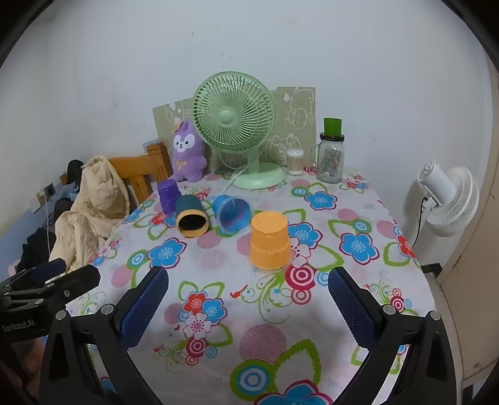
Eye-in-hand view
An arrow in the image starts at the orange cup at (269, 244) and ends at the plush toy at (187, 159). Ignoring vertical movement, which way does it point, right or left?
Answer:
Left
If you reflected this image in a mirror held along its bottom edge, would the reflection show the purple cup at (168, 192) to the left or right of the orange cup at (269, 244)?
Answer:
Left
Tearing strips off a print of this image starting at its bottom, which of the orange cup at (269, 244) or the plush toy at (187, 159) is torn away first?
Answer:
The orange cup
Using a heat-style depth colormap where near is light and far is dark, would the plush toy at (187, 159) or the green fan at (233, 107) be the lighter patch? Answer the plush toy at (187, 159) or the green fan at (233, 107).
Answer:
The green fan
Photographed from the same distance, which would take up more pixels in the image, the plush toy at (187, 159) or the orange cup at (269, 244)?
Answer:
The plush toy
